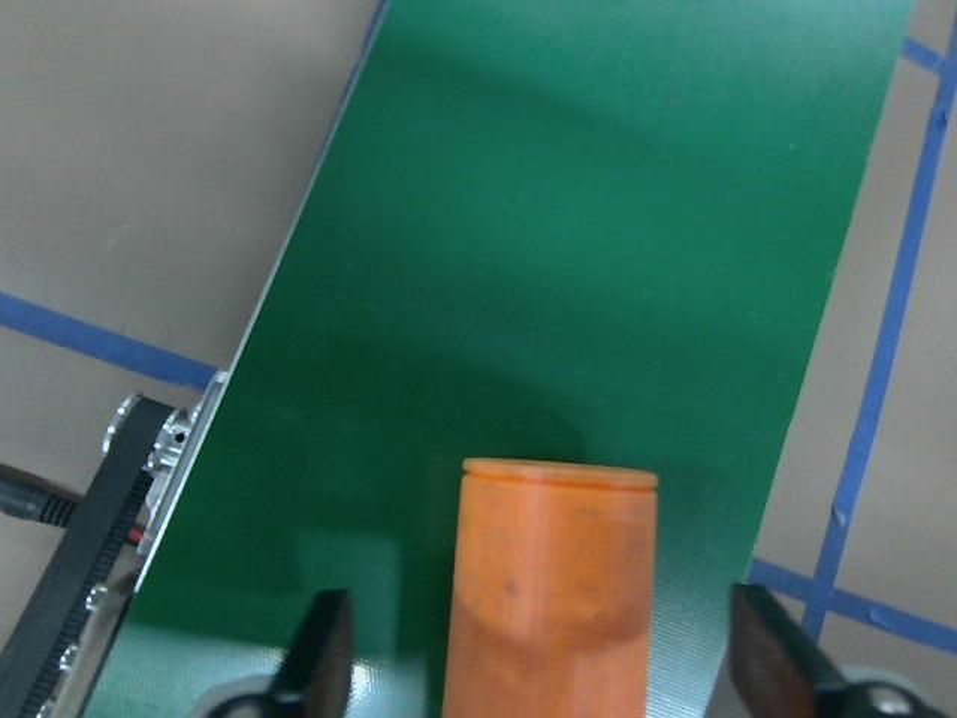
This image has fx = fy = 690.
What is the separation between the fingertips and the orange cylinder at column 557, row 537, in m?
Approx. 0.023 metres
